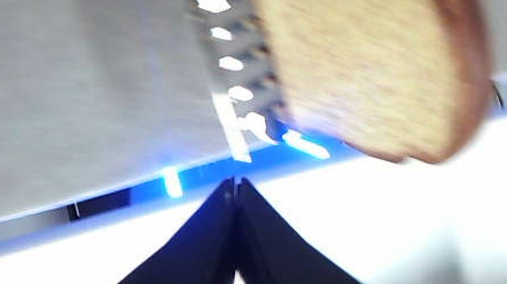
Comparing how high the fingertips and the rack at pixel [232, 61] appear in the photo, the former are lower.
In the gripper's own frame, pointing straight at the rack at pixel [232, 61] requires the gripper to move down.
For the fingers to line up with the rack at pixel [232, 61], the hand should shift 0.2 cm to the left.
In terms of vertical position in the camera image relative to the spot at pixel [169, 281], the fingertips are further up.
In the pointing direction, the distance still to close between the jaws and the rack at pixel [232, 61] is 18.3 cm.
